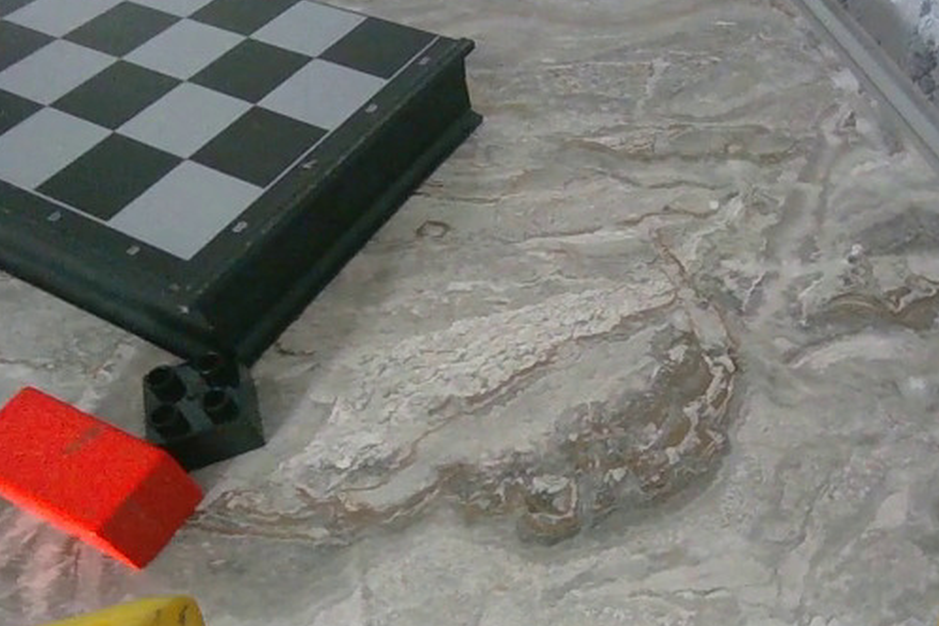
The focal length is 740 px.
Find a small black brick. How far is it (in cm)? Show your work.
Pixel: (202, 408)
Endpoints: (191, 361), (211, 463)
Apparent size = sqrt((211 - 191)**2 + (463 - 361)**2) = 104 px
Real size ~ 3.5 cm
Depth = focal length * real size / apparent size = 740 * 3.5 / 104 = 24.9 cm
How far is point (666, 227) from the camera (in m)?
0.319
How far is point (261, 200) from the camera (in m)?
0.270
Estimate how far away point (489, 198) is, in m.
0.331
